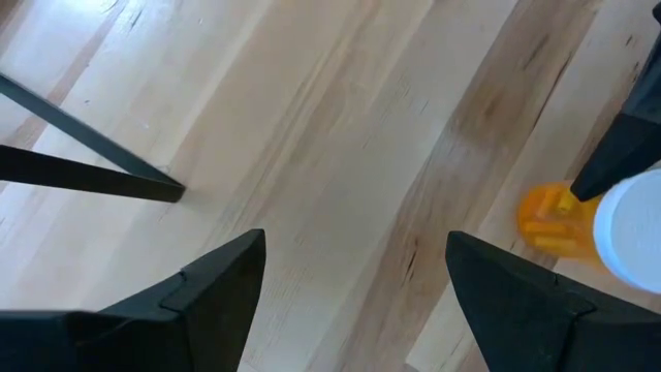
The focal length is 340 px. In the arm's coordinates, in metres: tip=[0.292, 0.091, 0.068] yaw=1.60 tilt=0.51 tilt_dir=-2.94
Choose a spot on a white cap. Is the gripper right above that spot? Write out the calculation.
White cap: at (627, 218)
Going straight down, the gripper lands at: (365, 245)
Offset right in the image ≈ 0.089 m
Offset up in the image ≈ 0.009 m
Image right, in the arm's axes = (cos(yaw), sin(yaw)) = (cos(1.60), sin(1.60)) = (-0.029, 1.000)
Image up, in the arm's axes = (-sin(yaw), cos(yaw)) = (-1.000, -0.029)
Move = offset right × image right + offset up × image up = 0.089 × (-0.029, 1.000) + 0.009 × (-1.000, -0.029) = (-0.012, 0.089) m
Target = tip + move = (0.292, 0.091) + (-0.012, 0.089) = (0.280, 0.180) m
Distance to move = √((-0.012)² + 0.089²) = 0.090 m
Lined up (within 0.02 m)? 0.090 ≥ 0.02, so no
